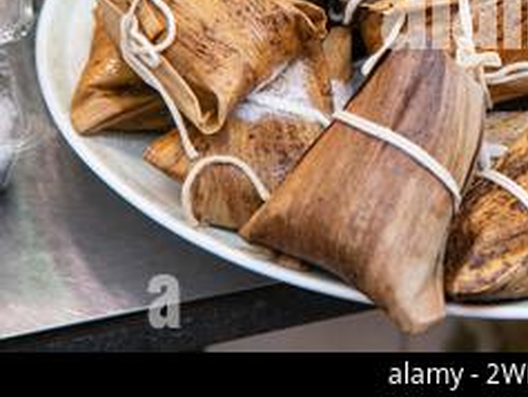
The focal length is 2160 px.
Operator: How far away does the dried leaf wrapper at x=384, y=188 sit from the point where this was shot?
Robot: About 30.5 inches
